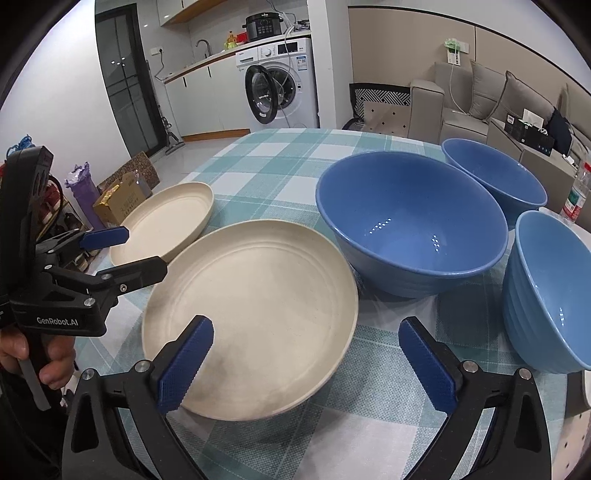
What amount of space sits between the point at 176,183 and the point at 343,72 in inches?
60.17

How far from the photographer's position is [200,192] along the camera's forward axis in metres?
0.338

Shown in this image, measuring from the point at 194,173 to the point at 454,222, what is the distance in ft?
1.608

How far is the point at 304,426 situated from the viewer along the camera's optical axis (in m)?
0.133

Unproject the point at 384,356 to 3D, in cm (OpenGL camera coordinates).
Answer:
(6.4, -8.2, -16.5)

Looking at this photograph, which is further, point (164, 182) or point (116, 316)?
point (164, 182)

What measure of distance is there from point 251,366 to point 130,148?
2.692 metres

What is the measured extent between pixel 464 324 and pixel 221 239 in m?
0.269

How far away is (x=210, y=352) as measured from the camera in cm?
17.1

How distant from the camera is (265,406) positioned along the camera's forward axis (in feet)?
0.429

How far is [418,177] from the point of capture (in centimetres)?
21.6

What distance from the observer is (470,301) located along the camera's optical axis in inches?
7.20

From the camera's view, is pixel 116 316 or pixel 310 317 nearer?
pixel 310 317

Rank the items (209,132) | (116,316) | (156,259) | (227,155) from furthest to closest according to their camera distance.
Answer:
(209,132), (227,155), (116,316), (156,259)

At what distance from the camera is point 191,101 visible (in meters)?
1.742

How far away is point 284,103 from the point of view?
1.398 metres

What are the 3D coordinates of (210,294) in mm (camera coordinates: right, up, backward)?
(-98, -39, -214)

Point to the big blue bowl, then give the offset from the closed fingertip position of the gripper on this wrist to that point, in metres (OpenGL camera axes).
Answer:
(409,222), offset (0.113, 0.073, -0.100)
